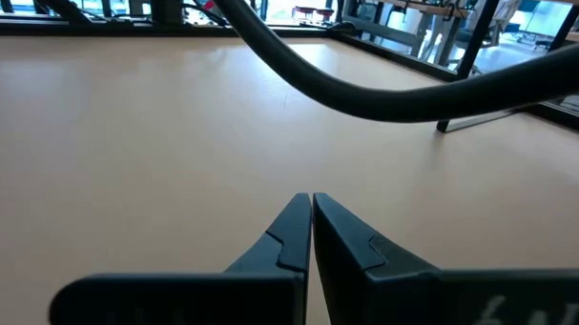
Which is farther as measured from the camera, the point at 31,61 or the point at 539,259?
the point at 31,61

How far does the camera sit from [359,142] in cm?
29.3

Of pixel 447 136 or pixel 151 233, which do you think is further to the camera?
pixel 447 136

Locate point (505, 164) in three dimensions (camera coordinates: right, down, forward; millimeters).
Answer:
(206, 2, 293)

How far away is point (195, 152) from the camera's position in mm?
243

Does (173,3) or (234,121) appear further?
(173,3)

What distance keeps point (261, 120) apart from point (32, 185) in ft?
0.603

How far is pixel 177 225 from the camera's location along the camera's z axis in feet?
0.582

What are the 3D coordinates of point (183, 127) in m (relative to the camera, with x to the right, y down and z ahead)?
(-0.094, -0.031, 0.274)

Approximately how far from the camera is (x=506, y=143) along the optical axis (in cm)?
33.5

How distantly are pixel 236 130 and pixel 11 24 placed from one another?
40.1cm

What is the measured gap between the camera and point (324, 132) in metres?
0.300

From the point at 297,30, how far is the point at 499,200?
53.9 centimetres

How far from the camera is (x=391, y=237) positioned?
0.625 ft

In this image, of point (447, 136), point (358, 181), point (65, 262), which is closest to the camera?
point (65, 262)

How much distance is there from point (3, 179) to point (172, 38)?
1.378 ft

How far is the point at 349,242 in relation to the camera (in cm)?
7.1

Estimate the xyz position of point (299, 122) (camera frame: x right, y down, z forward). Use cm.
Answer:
(1.0, -4.1, 31.4)

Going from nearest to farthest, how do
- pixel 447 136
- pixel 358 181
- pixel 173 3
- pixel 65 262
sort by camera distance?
1. pixel 65 262
2. pixel 358 181
3. pixel 447 136
4. pixel 173 3

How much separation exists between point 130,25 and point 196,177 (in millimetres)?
423

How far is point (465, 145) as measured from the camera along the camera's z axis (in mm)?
316

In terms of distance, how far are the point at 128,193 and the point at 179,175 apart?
35mm

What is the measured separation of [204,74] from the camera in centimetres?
39.8
